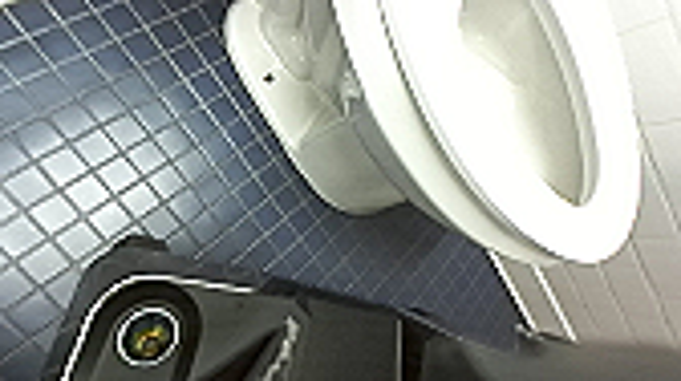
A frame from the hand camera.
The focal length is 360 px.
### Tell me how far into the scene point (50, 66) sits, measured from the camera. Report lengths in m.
It's 0.551 m away.

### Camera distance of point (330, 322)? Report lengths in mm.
504 mm.

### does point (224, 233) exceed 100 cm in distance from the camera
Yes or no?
No.

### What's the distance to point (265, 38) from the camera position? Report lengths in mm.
About 687 mm from the camera.

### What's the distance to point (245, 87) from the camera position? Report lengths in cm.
Its depth is about 69.6 cm.

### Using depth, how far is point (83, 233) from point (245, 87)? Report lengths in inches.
Straight line: 14.6 in.

